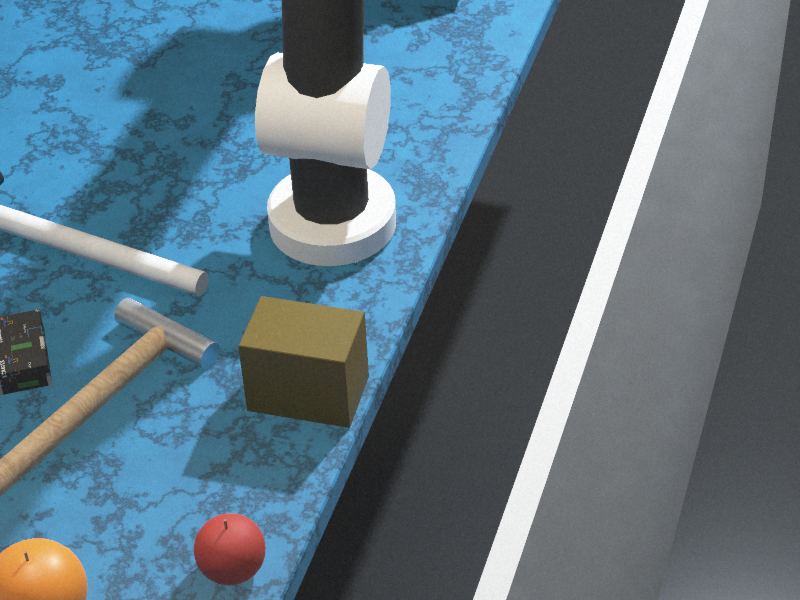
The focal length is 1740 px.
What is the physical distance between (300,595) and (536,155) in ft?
3.406

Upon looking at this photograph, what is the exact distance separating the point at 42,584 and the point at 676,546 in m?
1.287

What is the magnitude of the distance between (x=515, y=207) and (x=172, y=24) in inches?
42.35

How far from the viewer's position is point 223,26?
205.2 centimetres

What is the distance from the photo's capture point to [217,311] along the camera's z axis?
1696mm

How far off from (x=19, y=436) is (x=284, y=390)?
0.247m

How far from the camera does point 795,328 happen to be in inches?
109.17

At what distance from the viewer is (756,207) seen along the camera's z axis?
2.884m

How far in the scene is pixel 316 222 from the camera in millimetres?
1733

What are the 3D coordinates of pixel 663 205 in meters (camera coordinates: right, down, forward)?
(0.233, -0.084, 1.538)

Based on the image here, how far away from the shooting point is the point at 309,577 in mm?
2443

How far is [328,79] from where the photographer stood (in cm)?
162.2

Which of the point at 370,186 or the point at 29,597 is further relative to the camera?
the point at 370,186

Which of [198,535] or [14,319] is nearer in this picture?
[198,535]

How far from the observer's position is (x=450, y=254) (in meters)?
2.929

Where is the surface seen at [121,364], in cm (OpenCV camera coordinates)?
(-25.8, 6.0, 161.1)

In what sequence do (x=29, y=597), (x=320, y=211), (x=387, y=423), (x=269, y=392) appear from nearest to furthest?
(x=29, y=597) < (x=269, y=392) < (x=320, y=211) < (x=387, y=423)
